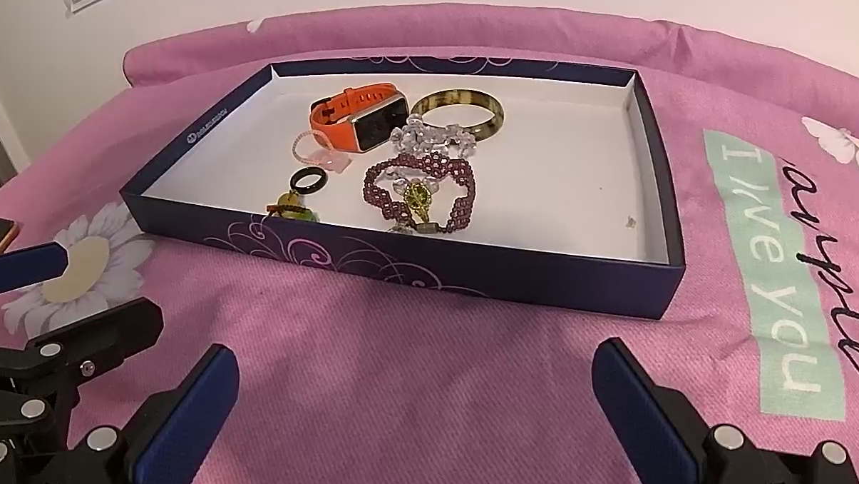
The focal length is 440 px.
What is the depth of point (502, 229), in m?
0.20
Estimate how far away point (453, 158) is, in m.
0.23
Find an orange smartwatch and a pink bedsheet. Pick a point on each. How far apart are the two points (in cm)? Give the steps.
Orange smartwatch: pixel (357, 119), depth: about 25.3 cm
Pink bedsheet: pixel (416, 480), depth: about 12.4 cm
Difference across the image: about 14.9 cm
Depth difference = 25.3 - 12.4 = 12.9 cm
Distance = sqrt(difference across the image^2 + depth difference^2) = sqrt(14.9^2 + 12.9^2) = 19.7 cm
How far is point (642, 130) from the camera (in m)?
0.23
